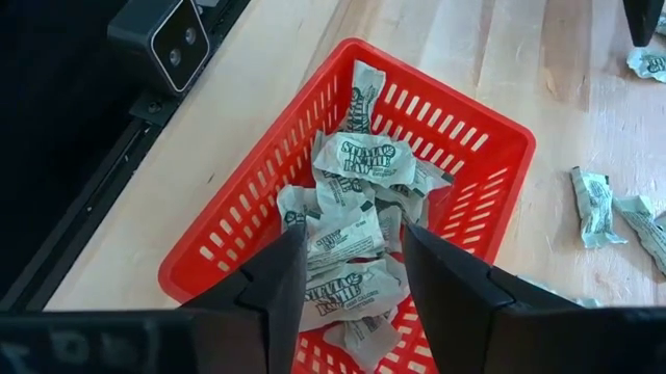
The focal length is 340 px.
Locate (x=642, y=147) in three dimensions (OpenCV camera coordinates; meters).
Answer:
(0.228, -0.028, 0.246)

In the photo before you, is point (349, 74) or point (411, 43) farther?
point (411, 43)

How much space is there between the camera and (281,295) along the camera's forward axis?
6.9cm

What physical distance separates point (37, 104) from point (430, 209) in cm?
24.9

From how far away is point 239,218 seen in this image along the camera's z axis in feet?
0.526

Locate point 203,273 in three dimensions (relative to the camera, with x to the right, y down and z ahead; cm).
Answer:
(-5.6, 3.9, 14.8)

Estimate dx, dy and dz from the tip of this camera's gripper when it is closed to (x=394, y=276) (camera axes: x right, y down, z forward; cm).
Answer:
(2.3, 3.0, 7.0)

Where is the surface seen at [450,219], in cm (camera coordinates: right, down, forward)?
(6.9, 2.0, 19.8)

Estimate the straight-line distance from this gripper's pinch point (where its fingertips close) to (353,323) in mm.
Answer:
71

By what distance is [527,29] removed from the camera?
0.282 meters

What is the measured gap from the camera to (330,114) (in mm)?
202

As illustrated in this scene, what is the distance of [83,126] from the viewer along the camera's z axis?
0.672 ft

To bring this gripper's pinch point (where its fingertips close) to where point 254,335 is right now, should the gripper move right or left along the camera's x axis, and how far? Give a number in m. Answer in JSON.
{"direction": "left", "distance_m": 0.022}

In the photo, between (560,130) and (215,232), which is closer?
(215,232)

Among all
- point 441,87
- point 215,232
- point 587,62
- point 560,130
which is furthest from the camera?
point 587,62

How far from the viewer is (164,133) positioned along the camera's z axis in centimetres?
20.9

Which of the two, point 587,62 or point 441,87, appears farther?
point 587,62

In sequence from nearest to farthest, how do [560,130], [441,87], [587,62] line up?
1. [441,87]
2. [560,130]
3. [587,62]

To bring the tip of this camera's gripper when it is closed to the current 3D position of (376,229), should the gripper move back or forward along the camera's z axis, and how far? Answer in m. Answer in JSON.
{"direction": "forward", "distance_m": 0.059}

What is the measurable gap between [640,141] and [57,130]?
0.395 metres

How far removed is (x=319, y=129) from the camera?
0.199m

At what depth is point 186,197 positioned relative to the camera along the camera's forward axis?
0.642ft

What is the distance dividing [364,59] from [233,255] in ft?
0.406

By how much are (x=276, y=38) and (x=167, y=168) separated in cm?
12.2

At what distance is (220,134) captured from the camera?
213 mm

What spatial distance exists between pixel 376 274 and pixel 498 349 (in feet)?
0.331

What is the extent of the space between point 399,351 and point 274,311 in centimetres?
11.5
